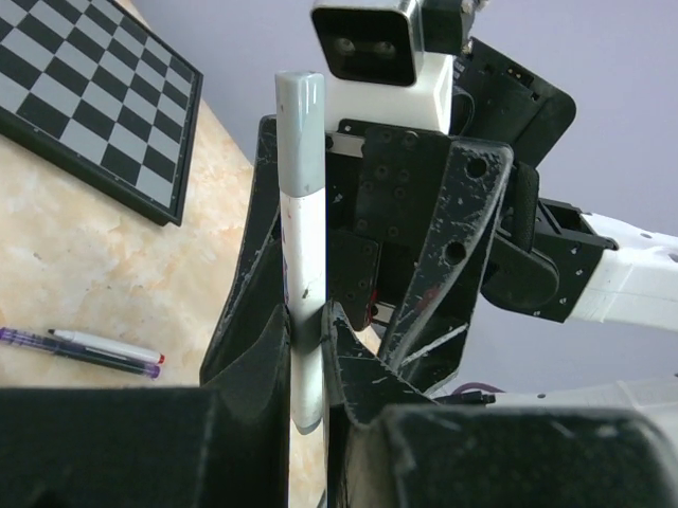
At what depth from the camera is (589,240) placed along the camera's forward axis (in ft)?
0.90

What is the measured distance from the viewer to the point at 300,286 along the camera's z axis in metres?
0.14

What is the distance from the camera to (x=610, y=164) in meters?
0.58

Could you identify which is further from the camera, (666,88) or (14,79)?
(666,88)

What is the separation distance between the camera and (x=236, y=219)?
54.8 centimetres

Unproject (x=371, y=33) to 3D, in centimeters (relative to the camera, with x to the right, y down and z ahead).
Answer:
(1.2, -8.3, 17.3)

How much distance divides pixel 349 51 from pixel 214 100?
0.57 metres

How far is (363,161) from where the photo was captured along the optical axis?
0.20m

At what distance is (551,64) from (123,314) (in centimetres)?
55.4

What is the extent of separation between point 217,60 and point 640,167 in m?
0.59

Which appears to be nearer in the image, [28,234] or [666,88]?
[28,234]

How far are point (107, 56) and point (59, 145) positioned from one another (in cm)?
17.3

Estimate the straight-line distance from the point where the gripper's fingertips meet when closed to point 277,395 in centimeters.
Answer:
6.6

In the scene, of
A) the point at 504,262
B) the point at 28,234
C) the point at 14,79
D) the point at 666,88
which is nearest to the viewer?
the point at 504,262

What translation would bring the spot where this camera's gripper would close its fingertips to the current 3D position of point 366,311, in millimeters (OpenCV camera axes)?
(22, 8, 72)

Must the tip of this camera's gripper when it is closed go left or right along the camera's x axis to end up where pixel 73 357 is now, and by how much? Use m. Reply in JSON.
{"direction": "left", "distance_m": 0.169}

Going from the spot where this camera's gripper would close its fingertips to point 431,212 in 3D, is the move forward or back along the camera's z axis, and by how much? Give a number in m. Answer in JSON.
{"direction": "forward", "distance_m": 0.048}

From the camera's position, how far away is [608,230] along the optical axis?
0.983ft

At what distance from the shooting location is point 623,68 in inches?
21.60

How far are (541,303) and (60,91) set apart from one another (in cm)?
42.5

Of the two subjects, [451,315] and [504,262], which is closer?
[451,315]

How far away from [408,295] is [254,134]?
578 mm

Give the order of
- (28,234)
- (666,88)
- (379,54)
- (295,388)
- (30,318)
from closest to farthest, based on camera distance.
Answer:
(295,388)
(379,54)
(30,318)
(28,234)
(666,88)

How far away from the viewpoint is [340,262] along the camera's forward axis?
0.712 ft

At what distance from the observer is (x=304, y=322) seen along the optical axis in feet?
0.47

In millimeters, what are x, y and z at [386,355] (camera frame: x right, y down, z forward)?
(16, 36, 164)

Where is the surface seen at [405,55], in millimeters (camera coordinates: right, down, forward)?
(25, -76, 177)
